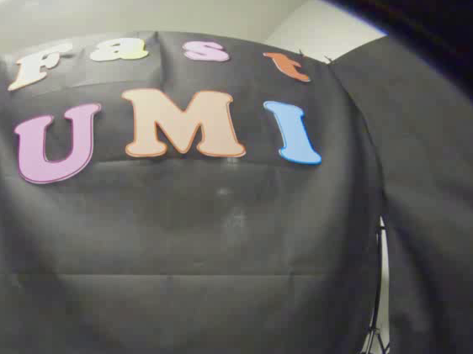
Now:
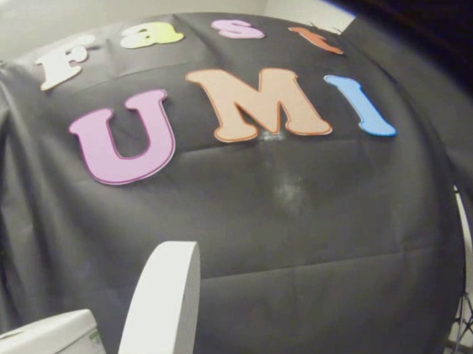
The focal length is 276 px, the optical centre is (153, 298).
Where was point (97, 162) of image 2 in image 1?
[26, 161]
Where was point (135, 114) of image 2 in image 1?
[69, 124]
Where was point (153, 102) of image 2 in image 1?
[87, 114]
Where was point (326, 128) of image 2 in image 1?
[240, 151]
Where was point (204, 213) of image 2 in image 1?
[103, 217]
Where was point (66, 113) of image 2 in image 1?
[18, 114]
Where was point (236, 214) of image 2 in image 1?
[127, 221]
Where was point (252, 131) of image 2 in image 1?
[161, 149]
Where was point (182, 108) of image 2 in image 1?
[109, 122]
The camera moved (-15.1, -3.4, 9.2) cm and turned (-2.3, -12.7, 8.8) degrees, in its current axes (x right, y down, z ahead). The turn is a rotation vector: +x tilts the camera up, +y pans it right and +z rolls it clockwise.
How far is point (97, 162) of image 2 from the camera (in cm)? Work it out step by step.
Match in image 1: (26, 161)
Lens distortion: too large to triangulate
Depth by eye ≈ 69.9 cm
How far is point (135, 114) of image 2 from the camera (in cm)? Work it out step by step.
Match in image 1: (69, 124)
Lens distortion: too large to triangulate
Depth by eye ≈ 62.0 cm
